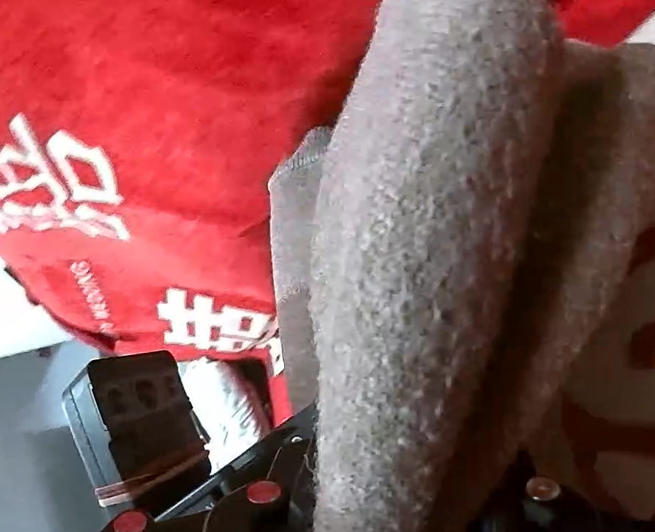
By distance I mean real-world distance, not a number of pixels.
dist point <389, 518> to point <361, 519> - 0.005 metres
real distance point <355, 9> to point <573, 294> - 0.189 metres
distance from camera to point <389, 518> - 0.065 metres
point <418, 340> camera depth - 0.062 metres
